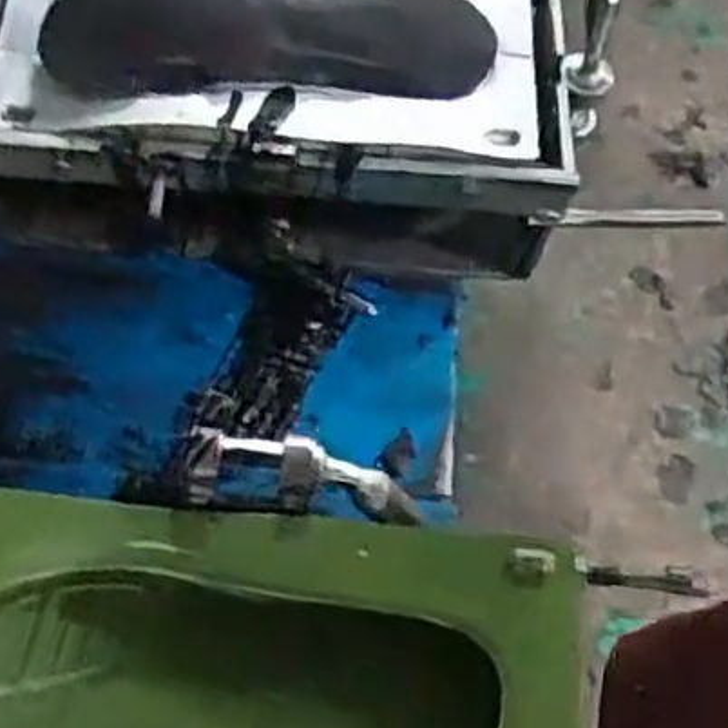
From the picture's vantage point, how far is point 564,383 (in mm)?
1647

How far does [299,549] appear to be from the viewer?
580mm

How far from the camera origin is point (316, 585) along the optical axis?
22.64 inches

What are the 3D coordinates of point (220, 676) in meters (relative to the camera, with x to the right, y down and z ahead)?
(-0.076, 0.163, 0.582)

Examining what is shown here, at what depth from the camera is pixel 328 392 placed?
805 mm

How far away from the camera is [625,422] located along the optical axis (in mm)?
1630

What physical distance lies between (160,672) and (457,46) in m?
0.434

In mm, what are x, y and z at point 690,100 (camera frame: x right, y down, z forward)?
(557, -450, 1870)

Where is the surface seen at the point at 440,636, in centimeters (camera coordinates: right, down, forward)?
(3.9, 14.0, 57.6)

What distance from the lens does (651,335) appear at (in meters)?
1.706

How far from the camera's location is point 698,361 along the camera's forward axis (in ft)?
5.567

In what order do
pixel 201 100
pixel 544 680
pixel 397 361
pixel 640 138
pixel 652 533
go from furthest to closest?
pixel 640 138, pixel 652 533, pixel 397 361, pixel 201 100, pixel 544 680

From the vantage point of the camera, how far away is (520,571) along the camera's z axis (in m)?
0.573

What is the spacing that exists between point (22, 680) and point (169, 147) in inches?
12.85

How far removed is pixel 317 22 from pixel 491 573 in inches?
14.77

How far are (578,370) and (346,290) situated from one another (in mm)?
917

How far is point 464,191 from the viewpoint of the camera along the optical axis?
0.705 m

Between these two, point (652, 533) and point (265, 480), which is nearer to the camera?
point (265, 480)

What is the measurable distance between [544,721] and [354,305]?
35.6cm

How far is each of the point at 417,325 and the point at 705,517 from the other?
36.72 inches

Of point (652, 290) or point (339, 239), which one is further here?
point (652, 290)

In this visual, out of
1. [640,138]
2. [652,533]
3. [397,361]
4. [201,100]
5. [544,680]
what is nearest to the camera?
[544,680]

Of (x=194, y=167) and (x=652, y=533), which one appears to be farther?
(x=652, y=533)
